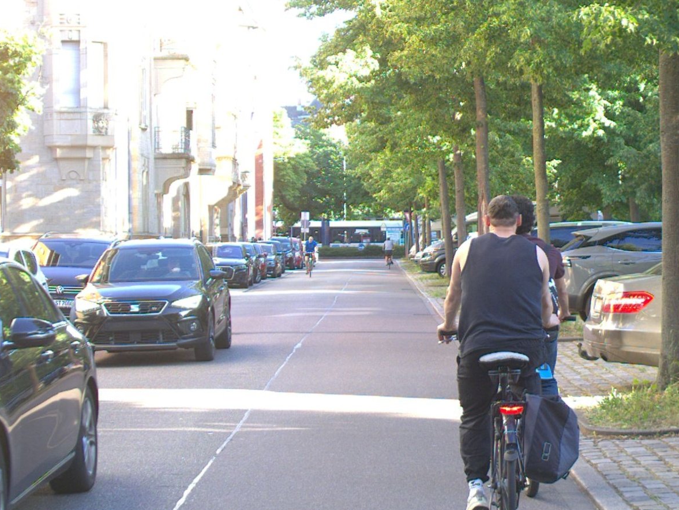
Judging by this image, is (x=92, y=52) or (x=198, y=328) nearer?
(x=198, y=328)

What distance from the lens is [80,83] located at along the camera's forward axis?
5909 cm

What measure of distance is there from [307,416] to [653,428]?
3.50 metres

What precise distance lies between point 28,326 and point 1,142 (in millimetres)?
32001

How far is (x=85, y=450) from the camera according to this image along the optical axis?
444 inches

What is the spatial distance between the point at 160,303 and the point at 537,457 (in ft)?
51.6

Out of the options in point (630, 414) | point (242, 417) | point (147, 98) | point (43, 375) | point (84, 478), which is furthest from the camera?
point (147, 98)

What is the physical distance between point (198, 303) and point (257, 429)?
335 inches

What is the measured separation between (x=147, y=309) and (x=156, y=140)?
4192 cm

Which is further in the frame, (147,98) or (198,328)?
(147,98)

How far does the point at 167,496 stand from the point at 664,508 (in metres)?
2.94

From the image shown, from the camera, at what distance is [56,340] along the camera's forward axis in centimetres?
1021

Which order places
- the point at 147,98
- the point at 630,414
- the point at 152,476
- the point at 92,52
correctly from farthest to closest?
the point at 147,98, the point at 92,52, the point at 630,414, the point at 152,476

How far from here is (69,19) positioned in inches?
2319

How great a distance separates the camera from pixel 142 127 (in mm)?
64539

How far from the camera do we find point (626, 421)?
598 inches

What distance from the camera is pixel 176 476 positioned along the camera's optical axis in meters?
12.9

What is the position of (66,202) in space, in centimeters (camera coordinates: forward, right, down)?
(5934, -815, -156)

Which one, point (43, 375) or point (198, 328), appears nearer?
point (43, 375)

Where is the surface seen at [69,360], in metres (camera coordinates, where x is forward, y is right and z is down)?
(10.88, -1.48, 0.57)

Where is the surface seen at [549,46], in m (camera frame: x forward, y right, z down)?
(28.15, 3.00, -2.95)

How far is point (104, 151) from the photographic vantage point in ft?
194

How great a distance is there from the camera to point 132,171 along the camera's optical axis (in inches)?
2412
